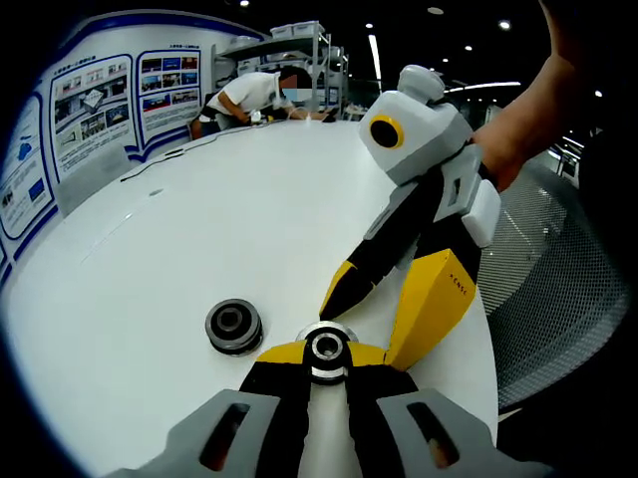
From the lens, the wheel seen at (328, 347) is about 4.9 in away.
Looking at the point at (450, 124) and the point at (247, 348), the camera sits closer to the point at (450, 124).
From the lens, the point at (174, 280) is about 7.1 in away.
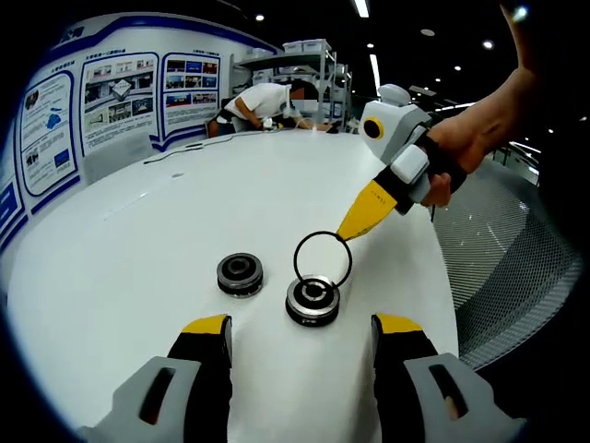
From the lens, the point at (273, 275) is about 7.3 in away.
Looking at the point at (431, 281) and the point at (208, 104), the camera sits closer to the point at (431, 281).
From the lens, the point at (347, 88) is about 114.9 in away.
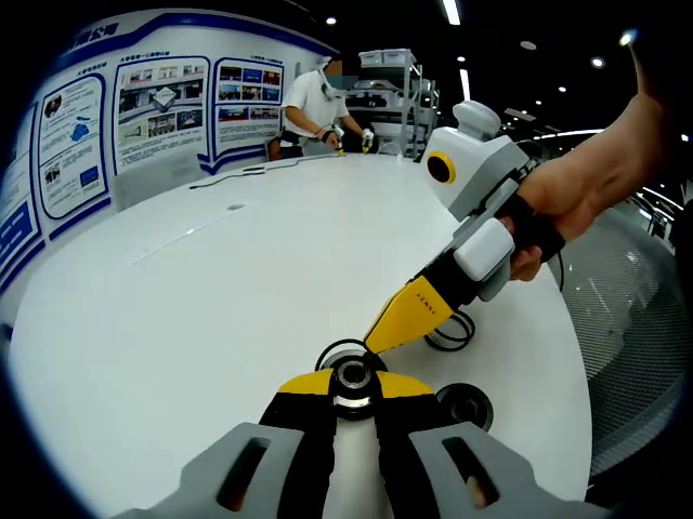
From the lens, the point at (400, 103) is about 81.0 in away.
Looking at the point at (413, 210) and the point at (469, 360), the camera sits closer to the point at (469, 360).
From the lens, the point at (434, 248) is about 12.0 in away.
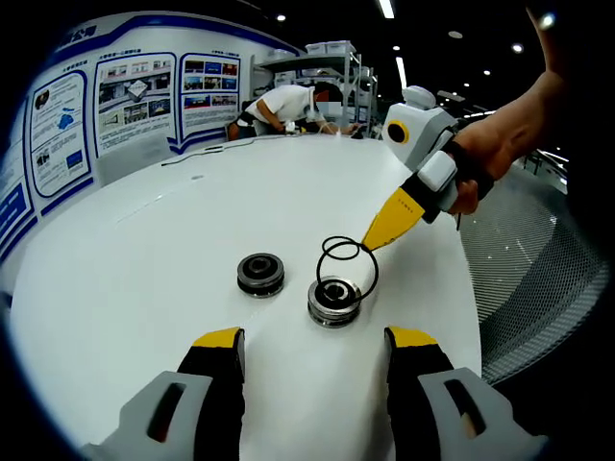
From the lens, the point at (473, 293) is about 6.5 in away.
Looking at the point at (271, 128) and the point at (289, 194), the camera sits closer to the point at (289, 194).
From the lens, the point at (307, 175) is about 18.7 in away.
